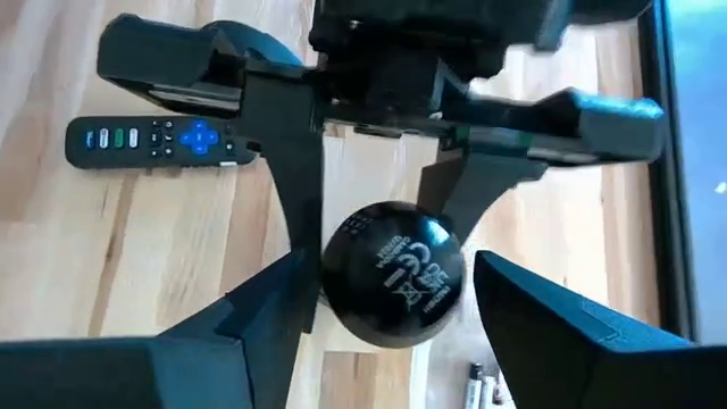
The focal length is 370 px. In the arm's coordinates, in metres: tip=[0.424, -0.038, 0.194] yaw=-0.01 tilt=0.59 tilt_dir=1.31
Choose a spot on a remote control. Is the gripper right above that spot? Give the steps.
Remote control: at (111, 142)
Spot straight below the gripper: (396, 267)
Gap right in the picture ≈ -0.182 m
Gap up in the picture ≈ 0.105 m
Picture right, in the arm's axes = (cos(yaw), sin(yaw)) = (cos(-0.01), sin(-0.01)) = (1.000, -0.010)
Picture up, in the arm's axes = (-sin(yaw), cos(yaw)) = (0.010, 1.000)
Move = gap right · picture right + gap up · picture up = -0.182 · (1.000, -0.010) + 0.105 · (0.010, 1.000) = (-0.181, 0.107) m
New position = tip + move = (0.424, -0.038) + (-0.181, 0.107) = (0.243, 0.069) m
Length of the move = √((-0.181)² + 0.107²) = 0.210 m
Lined up (within 0.02 m)? 0.210 ≥ 0.02, so no
